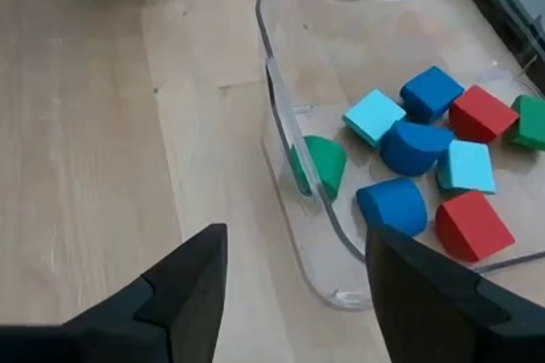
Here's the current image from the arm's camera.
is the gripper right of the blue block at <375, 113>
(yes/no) No
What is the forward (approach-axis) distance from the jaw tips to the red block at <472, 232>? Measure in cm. 12.2 cm
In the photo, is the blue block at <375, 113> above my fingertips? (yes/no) Yes
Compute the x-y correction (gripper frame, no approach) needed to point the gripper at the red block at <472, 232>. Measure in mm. 115 mm to the right, then 65 mm down
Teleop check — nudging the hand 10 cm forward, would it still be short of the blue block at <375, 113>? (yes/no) Yes
